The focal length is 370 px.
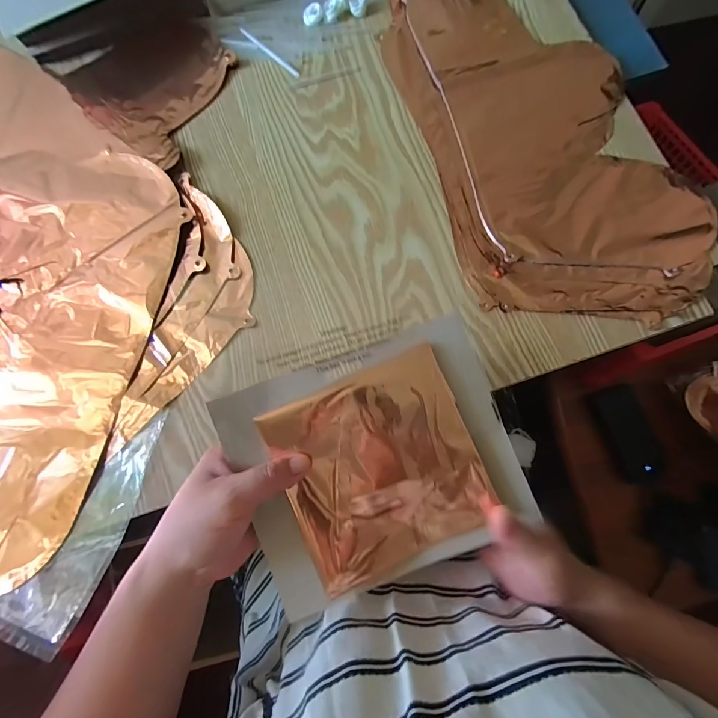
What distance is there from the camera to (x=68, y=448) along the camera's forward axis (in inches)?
12.43

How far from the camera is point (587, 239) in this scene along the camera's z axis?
0.357 m

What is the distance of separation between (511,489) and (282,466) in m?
0.163

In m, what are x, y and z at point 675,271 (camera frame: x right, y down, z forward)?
(0.302, -0.083, 0.356)

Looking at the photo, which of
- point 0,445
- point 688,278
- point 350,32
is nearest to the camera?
point 0,445

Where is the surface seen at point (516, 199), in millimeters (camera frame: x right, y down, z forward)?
(157, -158, 371)

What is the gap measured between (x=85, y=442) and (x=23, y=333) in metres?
0.120

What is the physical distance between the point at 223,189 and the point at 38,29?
291mm

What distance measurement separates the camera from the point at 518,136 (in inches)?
15.26

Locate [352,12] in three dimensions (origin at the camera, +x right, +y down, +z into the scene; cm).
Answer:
(-0.7, -40.0, 43.1)

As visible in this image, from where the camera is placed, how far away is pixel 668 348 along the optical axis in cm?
55.1

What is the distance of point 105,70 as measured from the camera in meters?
0.422

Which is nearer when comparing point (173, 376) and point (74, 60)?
point (173, 376)

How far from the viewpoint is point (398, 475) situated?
0.266m

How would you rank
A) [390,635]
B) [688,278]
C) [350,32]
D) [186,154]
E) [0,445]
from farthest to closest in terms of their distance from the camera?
[350,32] > [186,154] > [688,278] > [0,445] > [390,635]

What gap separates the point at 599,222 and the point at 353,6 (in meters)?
0.368

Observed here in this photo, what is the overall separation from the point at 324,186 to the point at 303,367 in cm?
21.8

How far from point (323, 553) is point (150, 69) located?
1.736 feet

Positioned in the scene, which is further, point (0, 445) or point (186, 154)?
point (186, 154)

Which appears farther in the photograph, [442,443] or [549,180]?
[549,180]

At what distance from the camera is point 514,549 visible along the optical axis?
0.788ft

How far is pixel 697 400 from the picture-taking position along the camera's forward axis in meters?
0.623

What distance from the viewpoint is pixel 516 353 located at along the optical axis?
341 mm
